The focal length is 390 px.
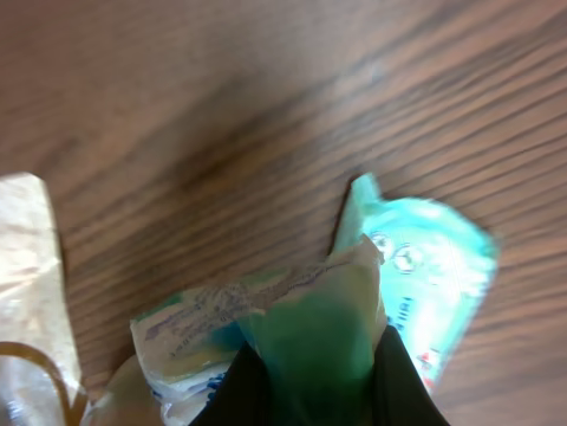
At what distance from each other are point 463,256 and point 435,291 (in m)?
0.020

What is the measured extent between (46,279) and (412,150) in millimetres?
186

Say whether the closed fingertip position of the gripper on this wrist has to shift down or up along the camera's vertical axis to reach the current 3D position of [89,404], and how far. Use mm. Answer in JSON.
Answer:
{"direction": "down", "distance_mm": 70}

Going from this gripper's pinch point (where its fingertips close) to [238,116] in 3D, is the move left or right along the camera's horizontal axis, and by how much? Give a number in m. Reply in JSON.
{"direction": "left", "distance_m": 0.023}

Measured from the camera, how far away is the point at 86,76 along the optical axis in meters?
0.171

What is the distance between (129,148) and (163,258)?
0.055 metres

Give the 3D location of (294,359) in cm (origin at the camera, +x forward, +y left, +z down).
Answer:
(7.1, -0.2, 2.7)

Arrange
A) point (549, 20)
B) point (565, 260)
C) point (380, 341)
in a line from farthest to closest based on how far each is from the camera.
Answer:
point (565, 260) > point (549, 20) > point (380, 341)

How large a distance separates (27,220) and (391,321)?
0.576 ft

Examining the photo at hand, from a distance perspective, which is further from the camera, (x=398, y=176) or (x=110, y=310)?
(x=110, y=310)

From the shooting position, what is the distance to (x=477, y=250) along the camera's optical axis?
16.6cm

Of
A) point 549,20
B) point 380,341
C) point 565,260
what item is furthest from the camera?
point 565,260

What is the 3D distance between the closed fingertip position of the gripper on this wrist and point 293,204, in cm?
9.5

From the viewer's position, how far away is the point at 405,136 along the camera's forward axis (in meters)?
0.172

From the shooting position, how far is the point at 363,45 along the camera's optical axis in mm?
164

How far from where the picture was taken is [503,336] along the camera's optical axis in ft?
0.641

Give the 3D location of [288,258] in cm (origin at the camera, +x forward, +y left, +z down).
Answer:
(18.9, -0.3, 2.2)

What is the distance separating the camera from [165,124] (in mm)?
175

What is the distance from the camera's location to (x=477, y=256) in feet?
0.540

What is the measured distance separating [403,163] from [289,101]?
59mm

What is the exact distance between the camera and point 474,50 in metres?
0.162

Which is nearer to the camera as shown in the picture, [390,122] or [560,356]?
[390,122]

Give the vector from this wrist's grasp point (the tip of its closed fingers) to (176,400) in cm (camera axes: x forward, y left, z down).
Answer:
(0.4, 3.0, 1.4)

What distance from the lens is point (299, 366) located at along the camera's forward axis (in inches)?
2.75

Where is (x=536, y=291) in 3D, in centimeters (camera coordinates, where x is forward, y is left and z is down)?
(18.9, -12.9, 4.0)

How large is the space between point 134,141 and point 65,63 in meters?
0.043
